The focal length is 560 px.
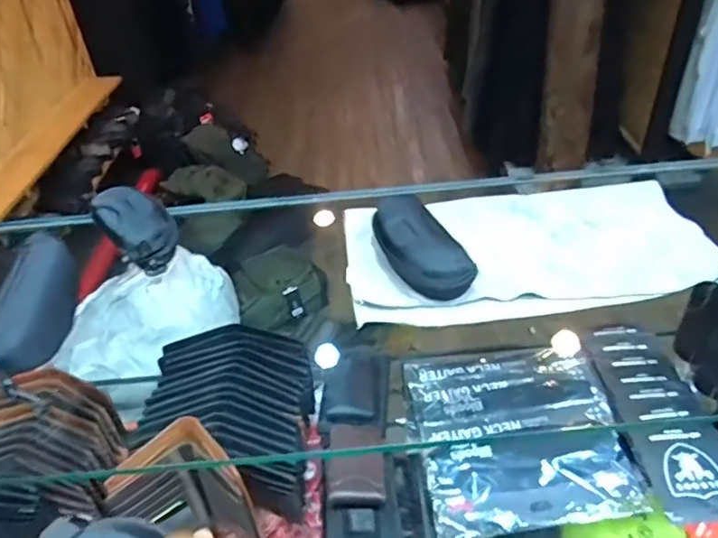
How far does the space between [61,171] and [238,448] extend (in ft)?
7.222

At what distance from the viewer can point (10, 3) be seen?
231.4 cm

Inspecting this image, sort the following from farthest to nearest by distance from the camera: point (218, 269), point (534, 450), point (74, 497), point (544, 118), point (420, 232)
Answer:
point (544, 118)
point (218, 269)
point (534, 450)
point (74, 497)
point (420, 232)

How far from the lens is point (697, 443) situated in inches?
28.00

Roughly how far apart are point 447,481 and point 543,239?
322mm

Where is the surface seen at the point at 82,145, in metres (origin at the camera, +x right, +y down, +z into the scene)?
(-1.242, -0.554, 2.547)

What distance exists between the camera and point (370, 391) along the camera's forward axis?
0.816 metres

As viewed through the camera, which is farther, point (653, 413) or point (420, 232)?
point (653, 413)

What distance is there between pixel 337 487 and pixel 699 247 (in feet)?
1.578

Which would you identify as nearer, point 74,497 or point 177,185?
point 74,497

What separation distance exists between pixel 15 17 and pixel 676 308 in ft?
8.715

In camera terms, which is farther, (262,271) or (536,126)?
(536,126)

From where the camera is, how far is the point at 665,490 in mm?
692

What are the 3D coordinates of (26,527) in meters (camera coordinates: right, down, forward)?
(-0.385, 0.299, 0.657)

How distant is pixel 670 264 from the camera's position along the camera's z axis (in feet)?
1.909

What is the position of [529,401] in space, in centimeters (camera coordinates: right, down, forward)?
(23.3, 18.0, 76.8)

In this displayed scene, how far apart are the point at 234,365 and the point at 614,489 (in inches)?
20.35

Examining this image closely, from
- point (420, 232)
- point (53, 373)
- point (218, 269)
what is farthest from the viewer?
point (218, 269)

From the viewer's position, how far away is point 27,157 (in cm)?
224.2

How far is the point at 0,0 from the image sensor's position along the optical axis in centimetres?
225.8

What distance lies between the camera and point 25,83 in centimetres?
243.0

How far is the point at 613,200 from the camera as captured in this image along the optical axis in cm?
63.6

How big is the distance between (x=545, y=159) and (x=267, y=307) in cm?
138.5
